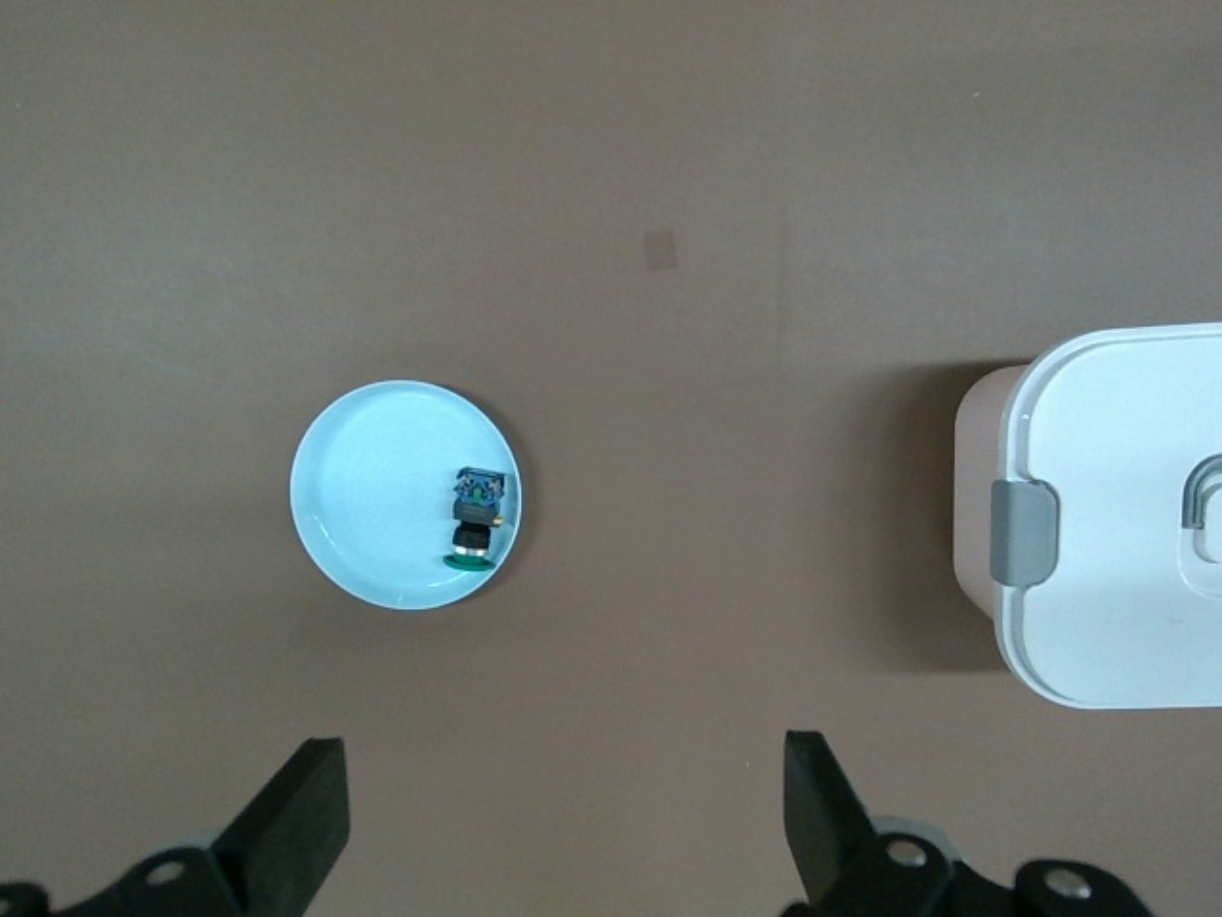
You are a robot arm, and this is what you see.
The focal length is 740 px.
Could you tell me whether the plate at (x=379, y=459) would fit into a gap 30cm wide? Yep.
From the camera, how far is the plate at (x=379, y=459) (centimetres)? 59.5
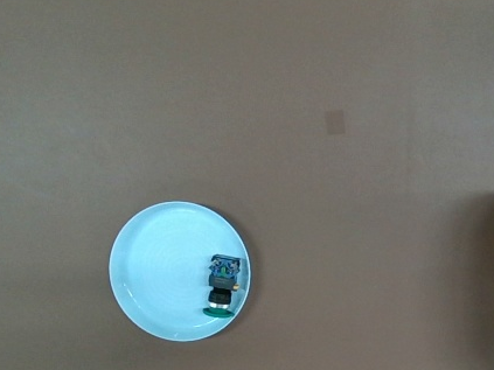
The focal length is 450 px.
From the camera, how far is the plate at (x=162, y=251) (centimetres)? 59.7
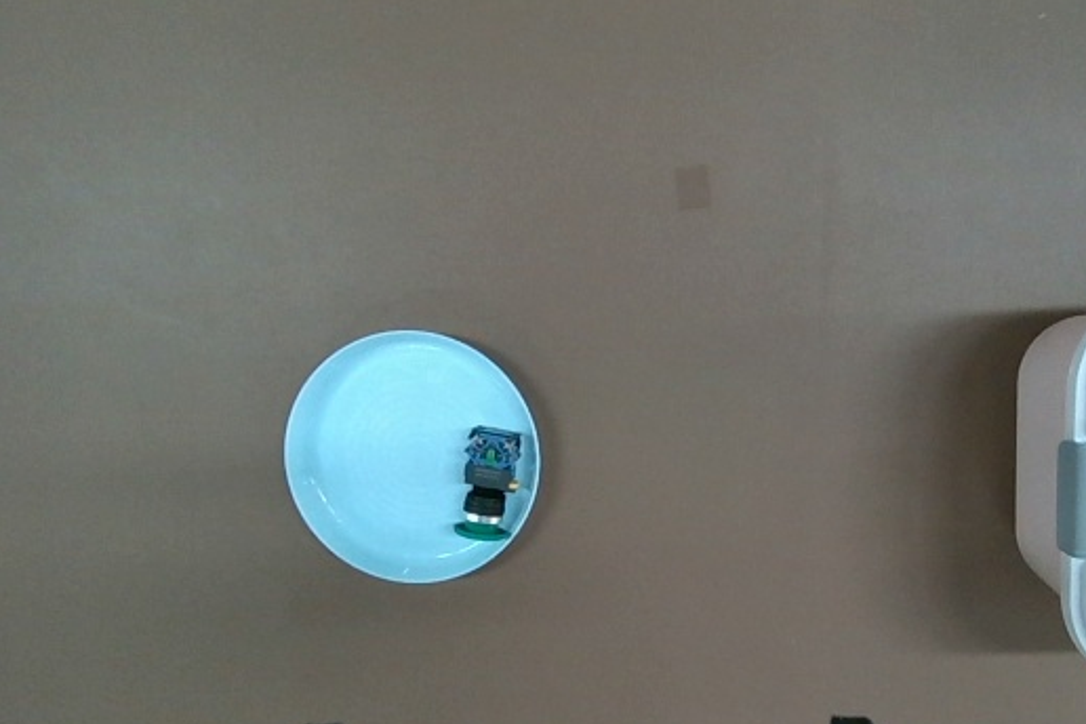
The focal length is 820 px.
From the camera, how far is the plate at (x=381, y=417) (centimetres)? 59.5
